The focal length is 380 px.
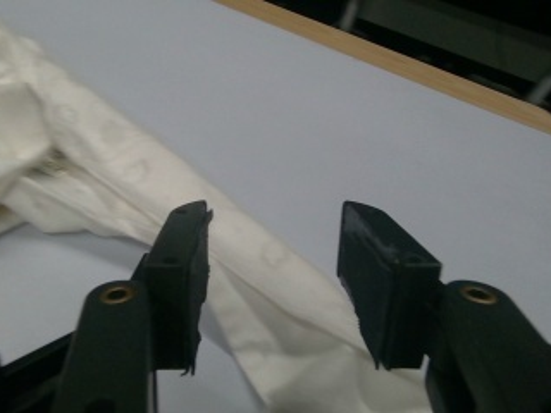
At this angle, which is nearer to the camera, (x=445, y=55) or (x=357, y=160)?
(x=357, y=160)

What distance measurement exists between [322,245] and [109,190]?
0.381 feet

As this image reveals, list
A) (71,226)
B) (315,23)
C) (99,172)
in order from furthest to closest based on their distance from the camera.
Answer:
(315,23) → (99,172) → (71,226)

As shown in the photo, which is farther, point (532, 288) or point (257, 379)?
point (532, 288)

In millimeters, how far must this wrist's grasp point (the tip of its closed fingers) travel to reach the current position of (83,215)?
108

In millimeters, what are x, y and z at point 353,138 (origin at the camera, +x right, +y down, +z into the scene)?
(55, -48, 272)

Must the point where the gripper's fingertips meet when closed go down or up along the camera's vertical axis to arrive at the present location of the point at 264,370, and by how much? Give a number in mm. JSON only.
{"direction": "down", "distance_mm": 56}

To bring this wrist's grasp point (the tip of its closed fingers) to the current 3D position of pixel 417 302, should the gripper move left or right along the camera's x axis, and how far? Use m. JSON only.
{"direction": "right", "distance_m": 0.028}

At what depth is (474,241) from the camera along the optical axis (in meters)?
0.231

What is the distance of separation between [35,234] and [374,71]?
30.5cm

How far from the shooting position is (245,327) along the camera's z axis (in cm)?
15.6

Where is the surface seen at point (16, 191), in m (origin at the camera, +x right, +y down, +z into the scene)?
(-0.121, -0.007, 0.165)

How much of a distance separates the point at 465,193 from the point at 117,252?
0.723 ft

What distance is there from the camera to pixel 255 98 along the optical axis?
0.906 feet

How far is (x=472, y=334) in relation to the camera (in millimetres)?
60

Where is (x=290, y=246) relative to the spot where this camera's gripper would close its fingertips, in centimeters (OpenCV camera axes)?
(0.9, 1.4, 8.2)

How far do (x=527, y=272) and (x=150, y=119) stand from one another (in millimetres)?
241

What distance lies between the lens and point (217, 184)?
209mm

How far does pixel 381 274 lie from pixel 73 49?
11.35 inches

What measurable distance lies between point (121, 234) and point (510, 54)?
5.682ft

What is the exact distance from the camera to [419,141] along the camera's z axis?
0.288 m

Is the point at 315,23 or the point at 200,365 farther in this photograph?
the point at 315,23

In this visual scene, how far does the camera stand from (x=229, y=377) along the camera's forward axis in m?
0.144

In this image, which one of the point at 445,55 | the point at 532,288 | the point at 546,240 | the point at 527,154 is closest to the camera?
the point at 532,288

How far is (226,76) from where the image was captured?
0.288 m

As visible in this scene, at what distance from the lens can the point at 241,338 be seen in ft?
0.499

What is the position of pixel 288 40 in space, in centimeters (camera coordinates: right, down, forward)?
(1.2, -15.7, 35.4)
